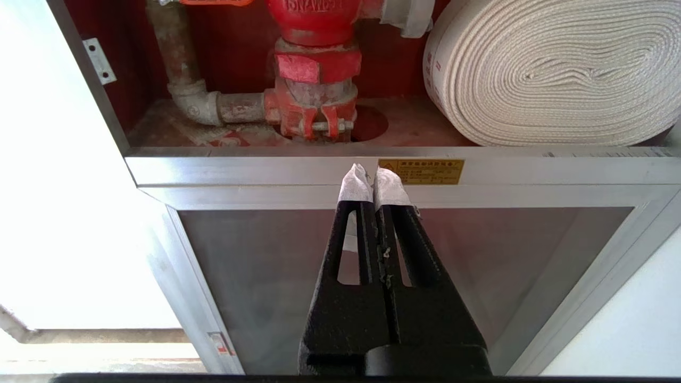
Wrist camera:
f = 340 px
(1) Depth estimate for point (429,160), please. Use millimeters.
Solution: Roughly 356mm.
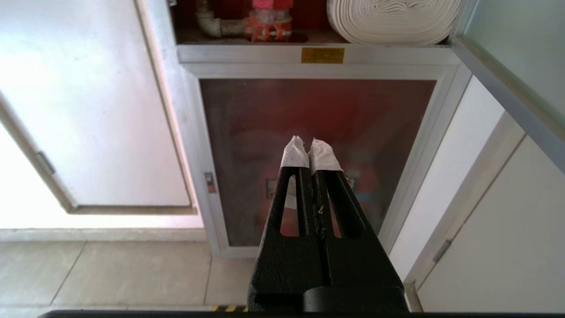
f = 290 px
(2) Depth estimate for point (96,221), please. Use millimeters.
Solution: Roughly 1270mm.
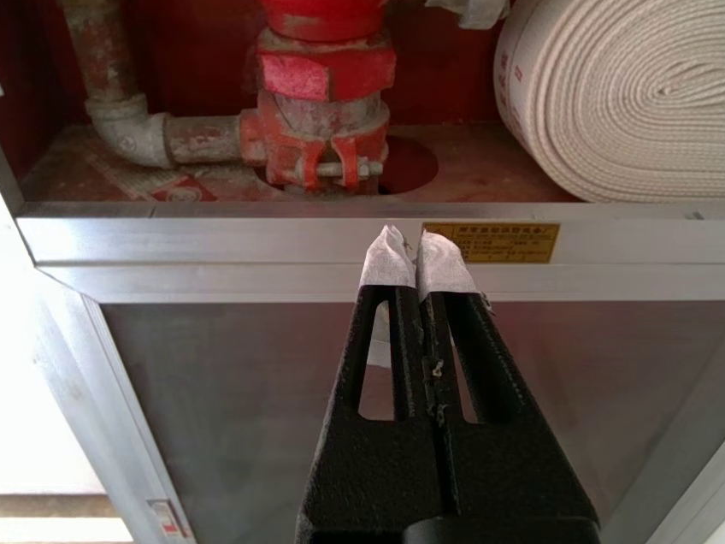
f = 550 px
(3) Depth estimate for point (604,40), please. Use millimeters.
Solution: Roughly 323mm.
